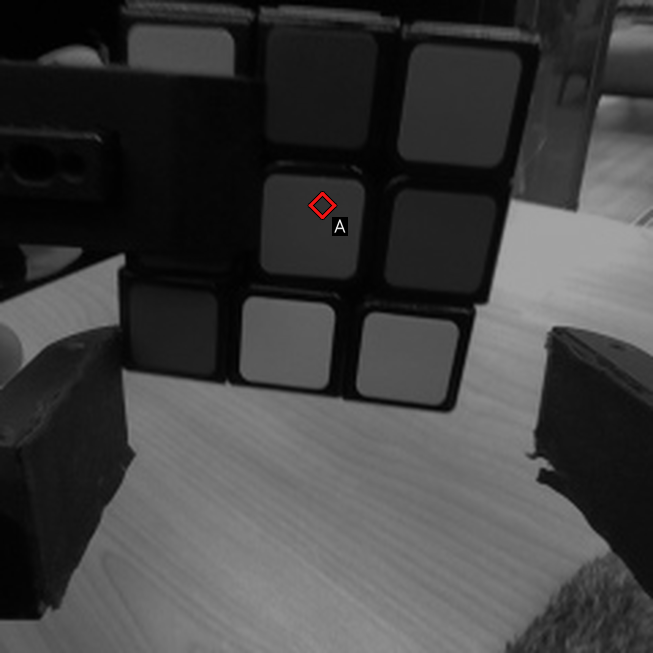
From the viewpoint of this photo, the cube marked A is 7.0cm away.
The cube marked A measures 1.2cm across.
